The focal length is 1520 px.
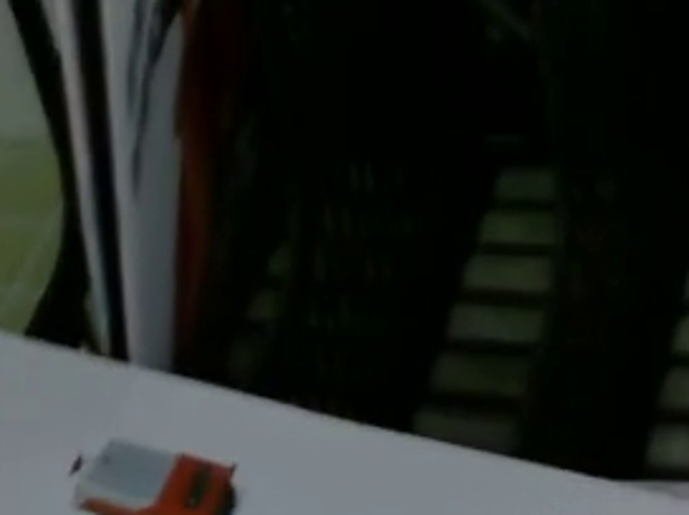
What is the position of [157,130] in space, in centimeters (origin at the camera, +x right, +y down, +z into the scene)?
(-5.1, -3.5, 42.0)

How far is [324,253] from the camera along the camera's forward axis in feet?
1.590

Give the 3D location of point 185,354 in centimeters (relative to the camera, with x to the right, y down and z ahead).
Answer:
(-4.8, 3.0, 46.0)

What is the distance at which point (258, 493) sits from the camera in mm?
354

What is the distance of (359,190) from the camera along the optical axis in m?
0.514

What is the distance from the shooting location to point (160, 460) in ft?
1.215

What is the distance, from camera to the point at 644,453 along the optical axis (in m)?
0.501

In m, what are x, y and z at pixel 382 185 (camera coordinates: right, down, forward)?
(0.013, -0.025, 0.531)

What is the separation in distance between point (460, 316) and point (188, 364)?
5.82 inches

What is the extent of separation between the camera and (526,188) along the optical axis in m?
0.612

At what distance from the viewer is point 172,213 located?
0.440m

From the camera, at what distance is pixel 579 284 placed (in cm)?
45.6

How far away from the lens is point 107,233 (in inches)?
15.75

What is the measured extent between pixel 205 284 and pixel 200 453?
112mm
